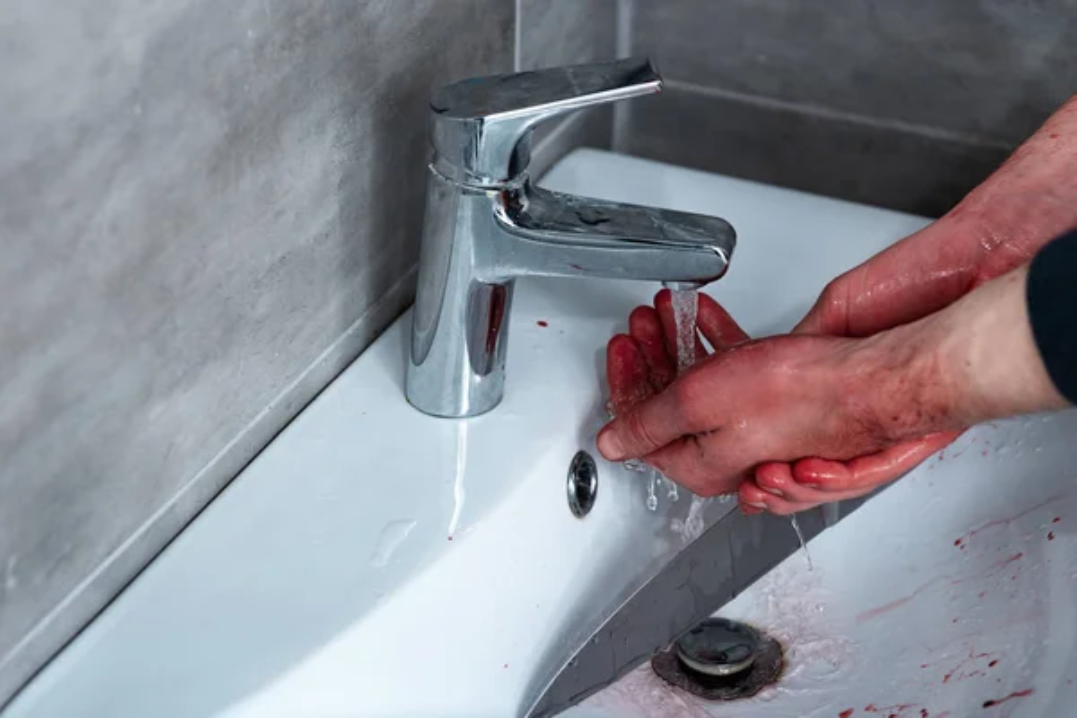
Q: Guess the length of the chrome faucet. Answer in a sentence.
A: The maximum extent of the chrome faucet is roughly 18 centimeters.
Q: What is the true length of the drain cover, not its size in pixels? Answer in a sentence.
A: The maximum extent of the drain cover is roughly 6 centimeters.
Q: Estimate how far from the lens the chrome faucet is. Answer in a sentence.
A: Along the camera's viewing axis, the chrome faucet is 92 centimeters out.
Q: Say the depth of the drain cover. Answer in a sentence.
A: Judging by eye, the drain cover is 99 centimeters from the camera.
